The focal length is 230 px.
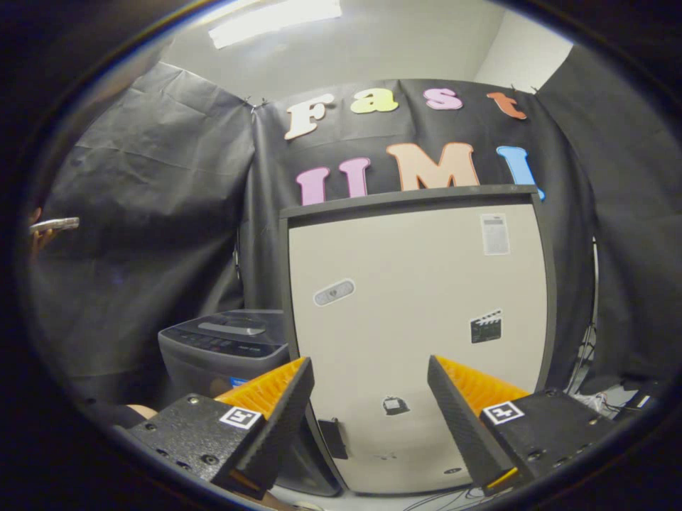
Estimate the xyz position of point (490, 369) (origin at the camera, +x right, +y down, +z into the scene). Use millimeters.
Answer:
(166, 150, 194)

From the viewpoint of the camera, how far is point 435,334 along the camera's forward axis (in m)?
0.222

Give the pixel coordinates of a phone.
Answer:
(55, 224)

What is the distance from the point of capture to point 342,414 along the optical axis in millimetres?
234

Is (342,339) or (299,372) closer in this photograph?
(299,372)

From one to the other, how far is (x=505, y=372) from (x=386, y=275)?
0.201m

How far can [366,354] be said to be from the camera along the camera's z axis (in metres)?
0.239

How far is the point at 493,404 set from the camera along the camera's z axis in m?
0.065

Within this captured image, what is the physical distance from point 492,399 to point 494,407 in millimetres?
17

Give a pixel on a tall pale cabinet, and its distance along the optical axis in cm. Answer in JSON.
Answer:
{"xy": [415, 319], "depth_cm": 23.0}

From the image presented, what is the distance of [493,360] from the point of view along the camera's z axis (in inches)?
7.72

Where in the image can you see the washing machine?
[226,348]

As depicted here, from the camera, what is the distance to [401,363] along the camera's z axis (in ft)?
0.743

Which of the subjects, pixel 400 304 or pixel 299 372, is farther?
pixel 400 304

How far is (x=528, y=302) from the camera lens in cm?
19.5

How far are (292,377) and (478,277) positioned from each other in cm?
21.1

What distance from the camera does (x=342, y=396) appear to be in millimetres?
238

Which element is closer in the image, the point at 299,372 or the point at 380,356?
the point at 299,372

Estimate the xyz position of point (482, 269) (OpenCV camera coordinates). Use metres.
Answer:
(0.151, 0.016, 0.217)

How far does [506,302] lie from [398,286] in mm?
126
